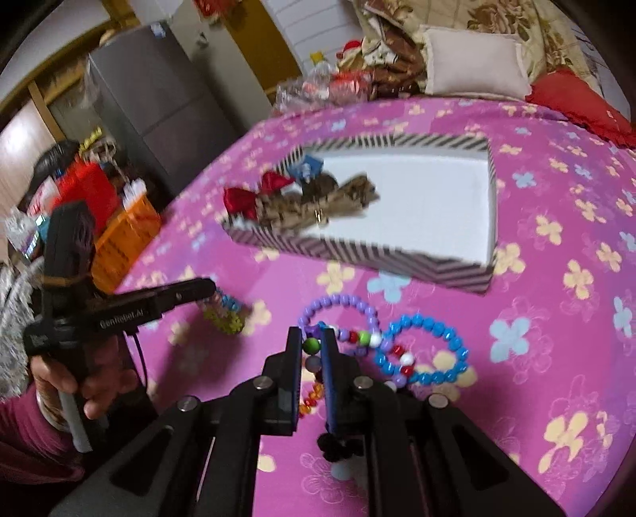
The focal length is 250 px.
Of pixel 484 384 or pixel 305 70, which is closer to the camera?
pixel 484 384

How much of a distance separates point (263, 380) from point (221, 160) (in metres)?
0.849

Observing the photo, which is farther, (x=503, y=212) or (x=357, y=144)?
(x=357, y=144)

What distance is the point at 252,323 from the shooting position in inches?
9.50

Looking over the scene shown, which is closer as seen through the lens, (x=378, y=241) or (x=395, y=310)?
(x=395, y=310)

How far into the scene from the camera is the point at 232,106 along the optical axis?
1482 millimetres

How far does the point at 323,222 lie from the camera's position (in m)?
0.284

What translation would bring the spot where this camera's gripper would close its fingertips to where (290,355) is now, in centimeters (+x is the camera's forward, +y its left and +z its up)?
(-3.4, 0.8, 0.3)

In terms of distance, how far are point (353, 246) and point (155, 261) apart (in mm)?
464

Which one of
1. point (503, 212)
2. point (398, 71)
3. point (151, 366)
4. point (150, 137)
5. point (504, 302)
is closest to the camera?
point (504, 302)

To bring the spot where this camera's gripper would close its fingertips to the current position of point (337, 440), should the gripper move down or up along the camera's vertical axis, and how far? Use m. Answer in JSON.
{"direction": "down", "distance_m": 0.074}

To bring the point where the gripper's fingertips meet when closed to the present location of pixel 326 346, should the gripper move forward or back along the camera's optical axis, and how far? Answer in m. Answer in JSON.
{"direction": "back", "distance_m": 0.027}

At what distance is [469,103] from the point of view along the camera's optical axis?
38.4cm

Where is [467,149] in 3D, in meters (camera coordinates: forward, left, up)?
(0.250, -0.221, 0.170)

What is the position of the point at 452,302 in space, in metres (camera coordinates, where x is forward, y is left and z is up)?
(0.167, -0.115, -0.024)

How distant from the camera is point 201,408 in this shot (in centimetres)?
6.3

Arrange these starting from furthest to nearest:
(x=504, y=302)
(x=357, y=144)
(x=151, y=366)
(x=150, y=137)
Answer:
(x=150, y=137) → (x=357, y=144) → (x=151, y=366) → (x=504, y=302)

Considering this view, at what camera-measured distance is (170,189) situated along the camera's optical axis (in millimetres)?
1206

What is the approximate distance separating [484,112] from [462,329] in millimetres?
473

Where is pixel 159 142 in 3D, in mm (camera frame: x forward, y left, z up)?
(1014, 803, 708)

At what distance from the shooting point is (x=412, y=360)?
148 millimetres

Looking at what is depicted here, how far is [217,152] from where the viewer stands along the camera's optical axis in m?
1.318

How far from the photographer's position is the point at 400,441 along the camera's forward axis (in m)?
0.047

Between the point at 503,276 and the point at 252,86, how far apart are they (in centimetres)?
176.7

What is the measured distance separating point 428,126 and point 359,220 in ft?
0.915

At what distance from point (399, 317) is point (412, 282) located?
35mm

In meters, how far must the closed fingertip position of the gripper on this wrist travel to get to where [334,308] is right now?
0.086
